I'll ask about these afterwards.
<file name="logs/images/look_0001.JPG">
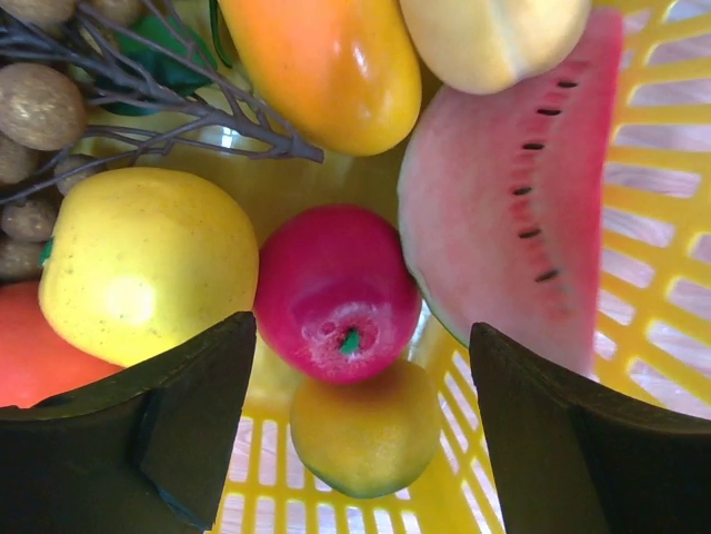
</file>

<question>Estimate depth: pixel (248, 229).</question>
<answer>roughly 180mm</answer>
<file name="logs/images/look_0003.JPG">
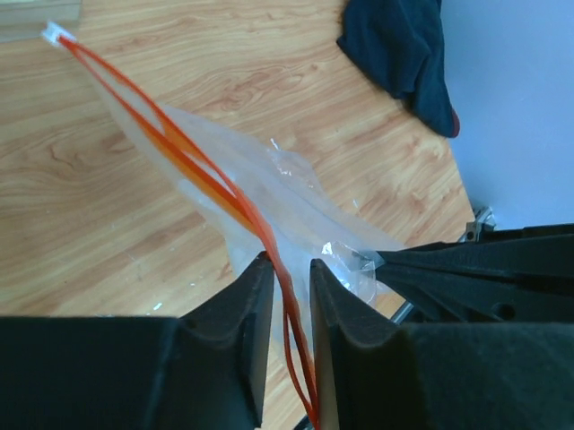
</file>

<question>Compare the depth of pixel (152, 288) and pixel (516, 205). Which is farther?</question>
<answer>pixel (516, 205)</answer>
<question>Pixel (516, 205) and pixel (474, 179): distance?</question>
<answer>roughly 93mm</answer>
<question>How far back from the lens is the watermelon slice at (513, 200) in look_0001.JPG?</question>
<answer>roughly 153mm</answer>
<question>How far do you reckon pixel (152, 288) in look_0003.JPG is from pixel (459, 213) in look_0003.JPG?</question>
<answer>roughly 564mm</answer>
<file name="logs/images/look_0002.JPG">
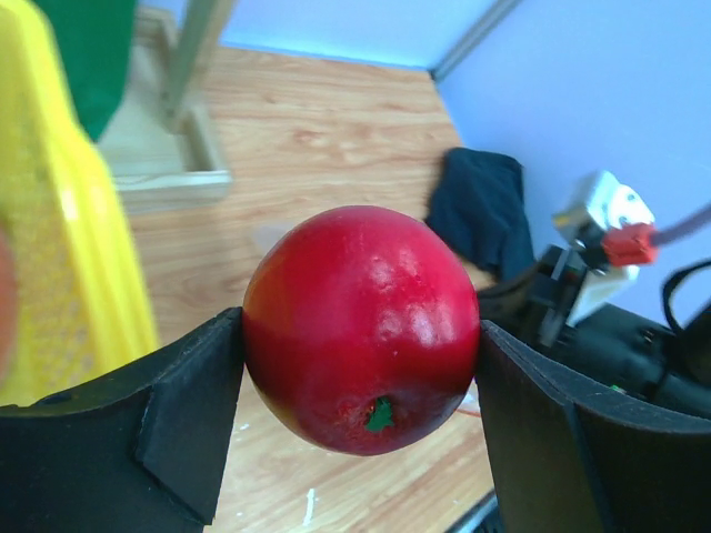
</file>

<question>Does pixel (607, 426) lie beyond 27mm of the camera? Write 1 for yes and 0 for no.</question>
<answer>1</answer>
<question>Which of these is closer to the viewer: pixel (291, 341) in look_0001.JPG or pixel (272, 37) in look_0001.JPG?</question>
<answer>pixel (272, 37) in look_0001.JPG</answer>
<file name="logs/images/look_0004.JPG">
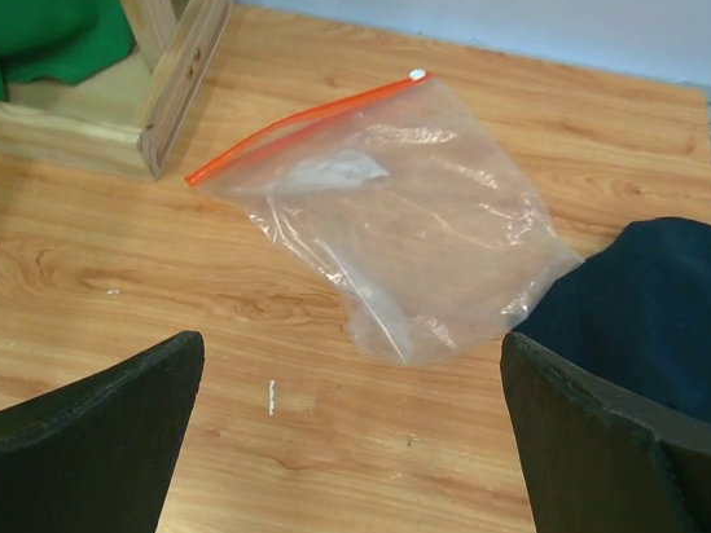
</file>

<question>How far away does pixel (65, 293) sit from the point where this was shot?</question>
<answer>roughly 406mm</answer>
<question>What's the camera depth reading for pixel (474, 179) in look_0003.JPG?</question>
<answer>roughly 731mm</answer>
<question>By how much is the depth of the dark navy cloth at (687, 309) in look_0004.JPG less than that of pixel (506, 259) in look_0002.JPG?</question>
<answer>357mm</answer>
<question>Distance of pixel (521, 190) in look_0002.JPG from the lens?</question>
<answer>roughly 838mm</answer>
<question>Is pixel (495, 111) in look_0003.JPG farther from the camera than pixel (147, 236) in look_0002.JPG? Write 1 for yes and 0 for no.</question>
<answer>1</answer>
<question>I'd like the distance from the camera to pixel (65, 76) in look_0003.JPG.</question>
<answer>roughly 294mm</answer>
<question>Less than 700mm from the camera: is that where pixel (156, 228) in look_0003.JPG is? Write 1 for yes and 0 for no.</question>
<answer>1</answer>
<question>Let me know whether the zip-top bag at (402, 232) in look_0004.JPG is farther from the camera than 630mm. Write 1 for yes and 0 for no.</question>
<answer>0</answer>
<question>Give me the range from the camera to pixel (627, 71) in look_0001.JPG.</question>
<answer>roughly 167mm</answer>
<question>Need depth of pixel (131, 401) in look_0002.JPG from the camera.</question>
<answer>roughly 74mm</answer>
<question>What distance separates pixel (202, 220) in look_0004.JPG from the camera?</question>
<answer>roughly 441mm</answer>
